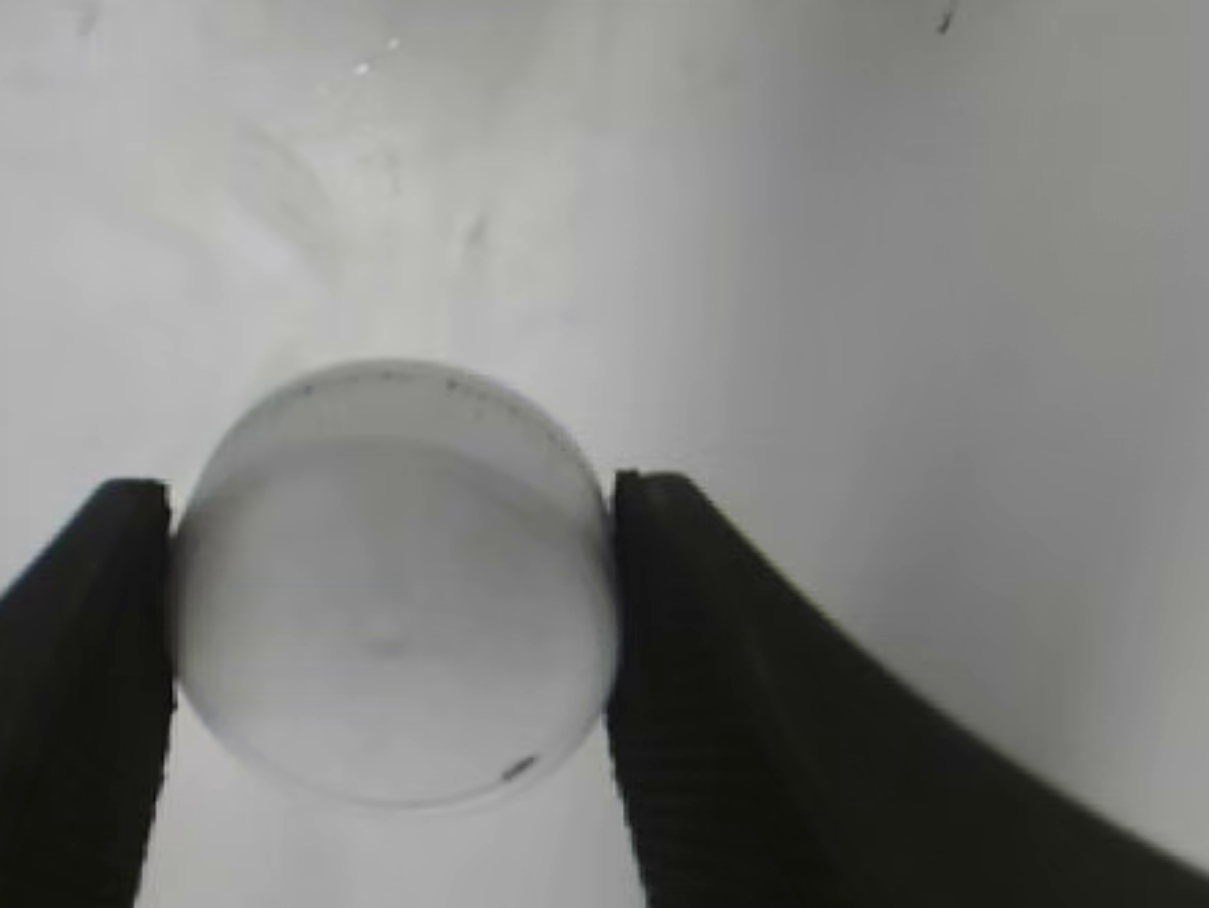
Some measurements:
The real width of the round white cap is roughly 1.5 inches.
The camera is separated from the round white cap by 4.4 inches.
